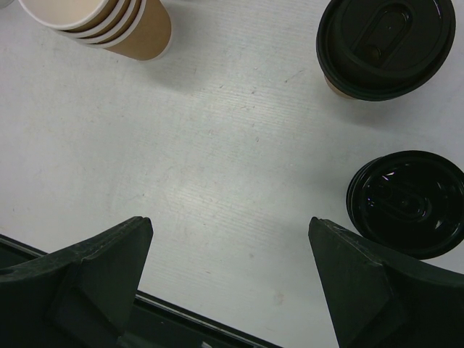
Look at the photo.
Which side of the fingers is the kraft cup @ (x=60, y=14) on, and how far over?
a) right 12.3 centimetres
b) left 12.3 centimetres
-> b
Could you work out how far sideways the hand has to go to line up with the black lid @ (x=380, y=47)?
a) left 10.3 centimetres
b) right 10.3 centimetres
-> b
The kraft cup @ (x=60, y=14): still ahead of the fingertips after they advance 6 centimetres in the direction they face?
a) No
b) Yes
-> b
Please report the distance between the lens and the black lid @ (x=380, y=47).
a) 9.1 centimetres
b) 18.8 centimetres
c) 79.8 centimetres
d) 38.7 centimetres
-> b
